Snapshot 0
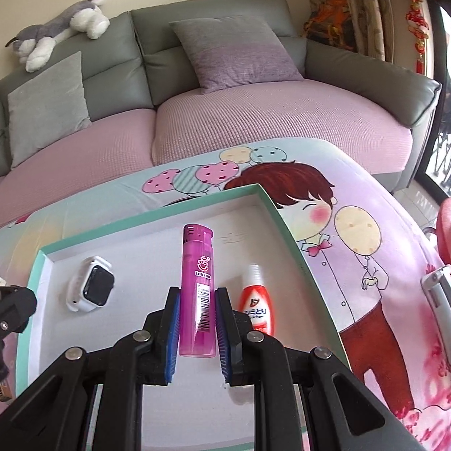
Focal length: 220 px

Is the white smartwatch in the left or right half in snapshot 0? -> Left
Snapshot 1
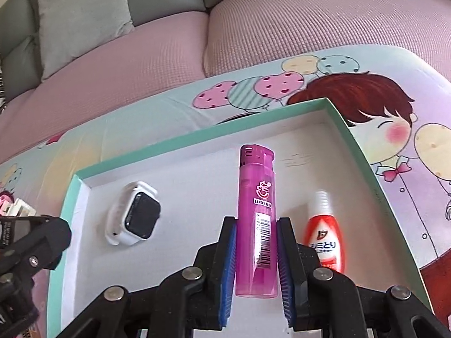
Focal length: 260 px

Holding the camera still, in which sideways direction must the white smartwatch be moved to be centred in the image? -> Right
